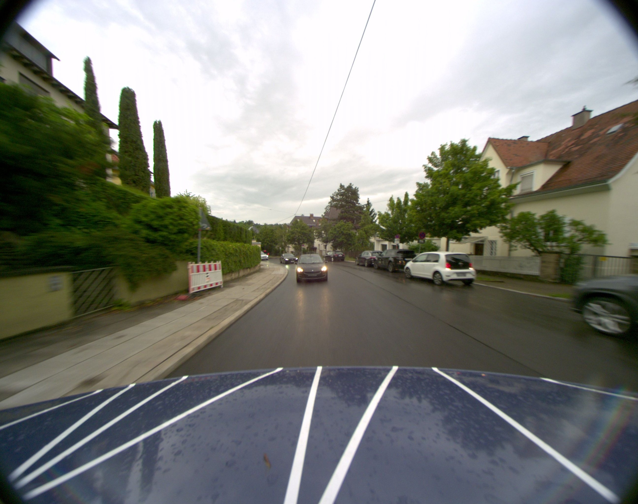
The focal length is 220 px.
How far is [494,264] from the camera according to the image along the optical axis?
1469 centimetres

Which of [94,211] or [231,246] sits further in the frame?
[231,246]

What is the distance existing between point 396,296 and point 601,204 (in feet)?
41.3

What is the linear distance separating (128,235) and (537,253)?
60.9ft

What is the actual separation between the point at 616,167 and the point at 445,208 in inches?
316

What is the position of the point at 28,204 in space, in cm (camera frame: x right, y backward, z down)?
(-472, -362, -80)

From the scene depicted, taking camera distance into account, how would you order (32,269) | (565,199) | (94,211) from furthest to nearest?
(565,199)
(94,211)
(32,269)

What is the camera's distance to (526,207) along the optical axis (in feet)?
49.5

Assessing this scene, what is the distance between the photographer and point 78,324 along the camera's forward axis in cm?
472

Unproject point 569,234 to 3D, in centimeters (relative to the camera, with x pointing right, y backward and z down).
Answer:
(1286, -1157, -103)

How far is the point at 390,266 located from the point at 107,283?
1399cm

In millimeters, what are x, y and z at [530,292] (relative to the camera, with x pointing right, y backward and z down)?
(8897, -9492, 1593)

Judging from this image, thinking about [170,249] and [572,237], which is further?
[572,237]

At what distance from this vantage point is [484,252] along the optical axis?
58.7ft

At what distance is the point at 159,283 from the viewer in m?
6.77

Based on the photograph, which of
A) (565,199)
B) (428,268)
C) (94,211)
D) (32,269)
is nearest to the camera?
(32,269)

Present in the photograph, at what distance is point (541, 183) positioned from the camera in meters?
14.2

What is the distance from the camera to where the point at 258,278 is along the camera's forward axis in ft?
43.8

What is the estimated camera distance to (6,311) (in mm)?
3510

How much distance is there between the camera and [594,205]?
1161cm

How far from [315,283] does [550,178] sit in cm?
1616

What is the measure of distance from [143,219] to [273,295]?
4.82 metres
